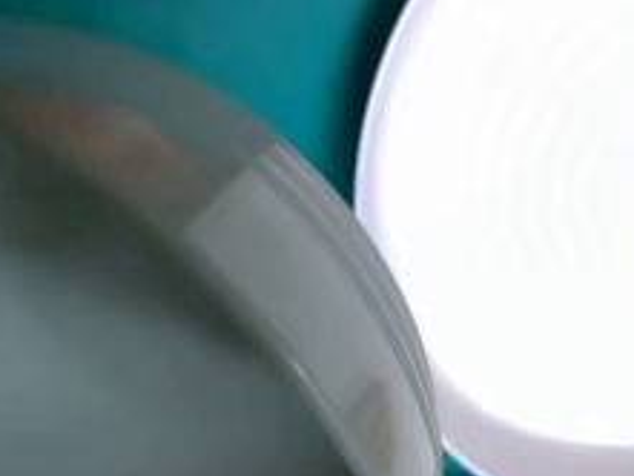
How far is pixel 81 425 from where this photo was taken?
117 millimetres

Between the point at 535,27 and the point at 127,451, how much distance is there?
0.157 m

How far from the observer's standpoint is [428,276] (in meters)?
0.237

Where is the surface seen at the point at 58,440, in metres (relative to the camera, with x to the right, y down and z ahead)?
(-0.031, 0.025, 0.118)

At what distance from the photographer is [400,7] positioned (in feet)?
0.733

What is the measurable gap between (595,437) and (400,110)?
0.371 feet

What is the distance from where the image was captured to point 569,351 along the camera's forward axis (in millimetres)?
251

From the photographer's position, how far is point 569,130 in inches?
9.34

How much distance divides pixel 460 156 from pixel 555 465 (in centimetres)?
9.0

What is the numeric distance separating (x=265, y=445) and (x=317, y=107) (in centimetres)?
12.6

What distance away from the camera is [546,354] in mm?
250

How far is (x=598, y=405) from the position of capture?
25.7cm

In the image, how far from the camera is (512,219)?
0.239 meters

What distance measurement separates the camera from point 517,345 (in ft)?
0.812

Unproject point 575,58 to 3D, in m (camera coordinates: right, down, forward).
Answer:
(0.067, -0.046, 0.233)

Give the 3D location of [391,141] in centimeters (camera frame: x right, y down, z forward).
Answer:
(1.8, -2.3, 22.1)
